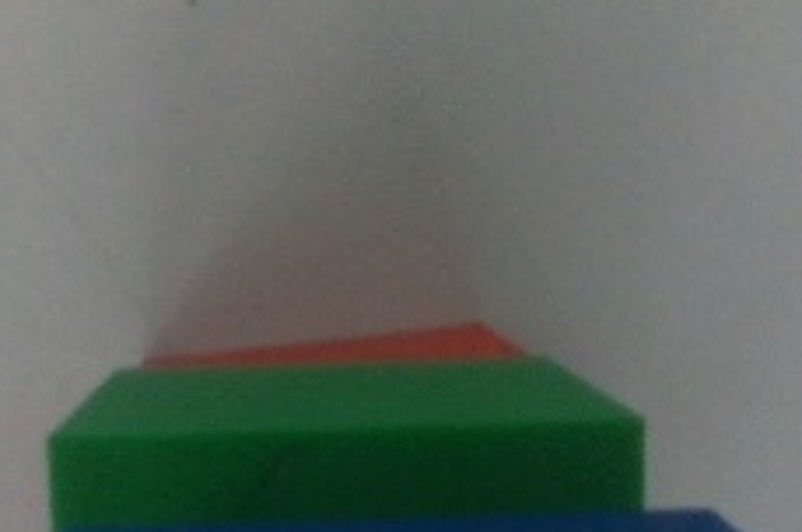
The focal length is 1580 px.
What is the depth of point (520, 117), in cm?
22.4
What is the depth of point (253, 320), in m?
0.228
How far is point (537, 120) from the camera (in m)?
0.224
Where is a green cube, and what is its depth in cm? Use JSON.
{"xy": [418, 439], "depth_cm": 16.5}
